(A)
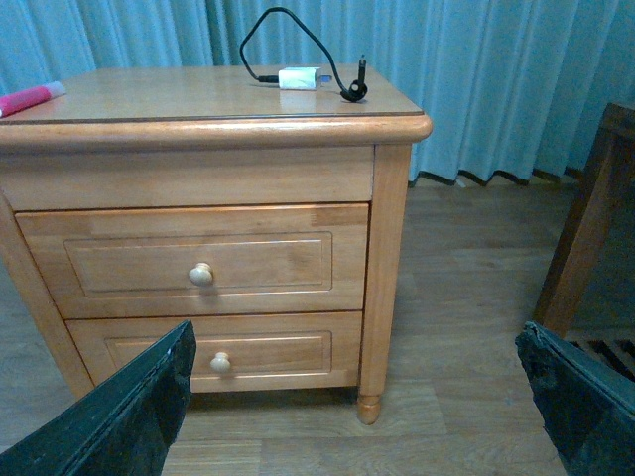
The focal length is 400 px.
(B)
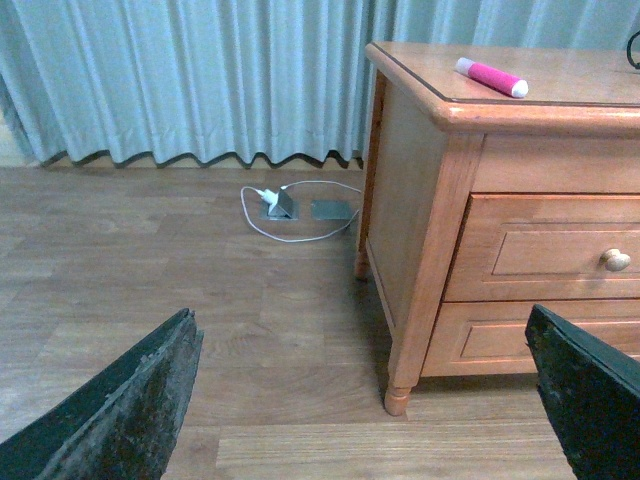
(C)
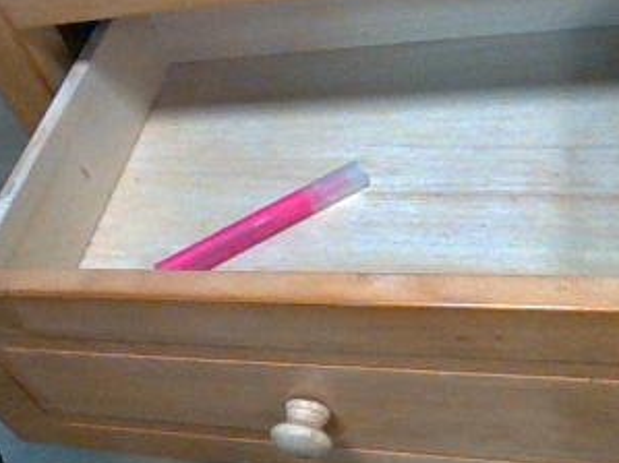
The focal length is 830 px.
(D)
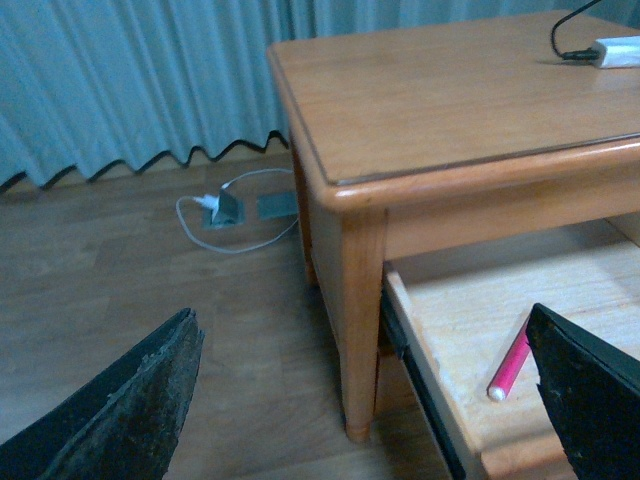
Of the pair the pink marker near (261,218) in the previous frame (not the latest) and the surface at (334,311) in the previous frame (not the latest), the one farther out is the pink marker near (261,218) in the previous frame (not the latest).
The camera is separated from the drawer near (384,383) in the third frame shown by 12.2 inches.
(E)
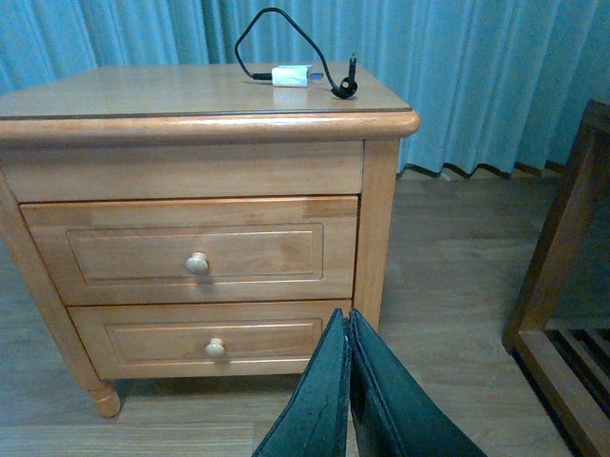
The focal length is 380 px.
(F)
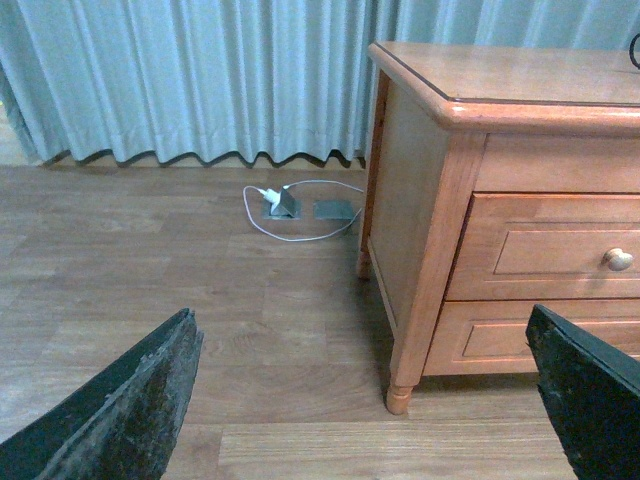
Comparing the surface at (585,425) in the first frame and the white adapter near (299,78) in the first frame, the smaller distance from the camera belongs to the surface at (585,425) in the first frame.
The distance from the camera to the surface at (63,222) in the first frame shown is 16.3 inches.
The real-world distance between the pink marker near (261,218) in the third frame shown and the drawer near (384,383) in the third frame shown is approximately 6.6 inches.
